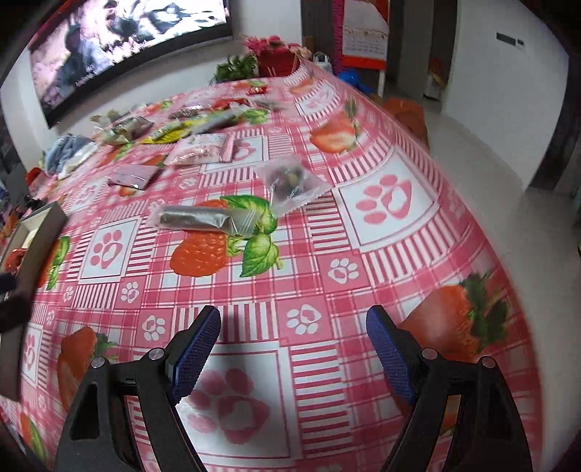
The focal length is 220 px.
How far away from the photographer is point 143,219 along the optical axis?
0.513ft

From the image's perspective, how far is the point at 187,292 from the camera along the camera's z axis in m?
0.118

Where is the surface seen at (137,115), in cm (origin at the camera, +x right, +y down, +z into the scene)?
(-39.5, -33.3, 38.8)

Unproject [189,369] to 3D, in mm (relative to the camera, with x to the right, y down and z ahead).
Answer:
(-40, 46, 69)

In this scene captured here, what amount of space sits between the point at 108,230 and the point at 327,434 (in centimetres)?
22.3

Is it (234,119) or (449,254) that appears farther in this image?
(234,119)

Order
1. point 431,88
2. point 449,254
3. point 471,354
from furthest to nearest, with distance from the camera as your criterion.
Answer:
1. point 431,88
2. point 449,254
3. point 471,354

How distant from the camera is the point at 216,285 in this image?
4.74 inches

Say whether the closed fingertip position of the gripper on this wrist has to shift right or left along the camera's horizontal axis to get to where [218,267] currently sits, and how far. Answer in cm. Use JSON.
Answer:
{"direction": "left", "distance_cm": 4.6}

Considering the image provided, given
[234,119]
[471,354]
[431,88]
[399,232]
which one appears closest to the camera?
[471,354]

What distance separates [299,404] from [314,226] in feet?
0.342

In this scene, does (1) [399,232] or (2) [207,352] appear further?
(1) [399,232]

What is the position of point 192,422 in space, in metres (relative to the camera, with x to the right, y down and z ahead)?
(-0.049, 0.084, 0.075)

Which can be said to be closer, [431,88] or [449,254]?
[449,254]

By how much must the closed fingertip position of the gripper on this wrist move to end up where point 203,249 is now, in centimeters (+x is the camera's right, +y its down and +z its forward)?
(-5.9, -3.5, 0.7)

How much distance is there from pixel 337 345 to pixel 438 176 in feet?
0.330

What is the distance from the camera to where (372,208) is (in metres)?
0.141

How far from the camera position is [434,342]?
3.31 inches

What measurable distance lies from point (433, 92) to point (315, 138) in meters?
2.634

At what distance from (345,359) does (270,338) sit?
0.037 metres

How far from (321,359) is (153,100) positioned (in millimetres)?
1691

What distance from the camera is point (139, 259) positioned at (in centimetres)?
13.3

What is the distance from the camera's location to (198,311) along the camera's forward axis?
0.363 ft

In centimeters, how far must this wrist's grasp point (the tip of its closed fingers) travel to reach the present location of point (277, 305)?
2.0

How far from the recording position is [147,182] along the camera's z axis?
0.610ft

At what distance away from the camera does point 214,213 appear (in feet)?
0.453

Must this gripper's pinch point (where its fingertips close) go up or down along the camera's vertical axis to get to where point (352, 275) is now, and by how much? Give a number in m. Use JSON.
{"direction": "up", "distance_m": 0.021}
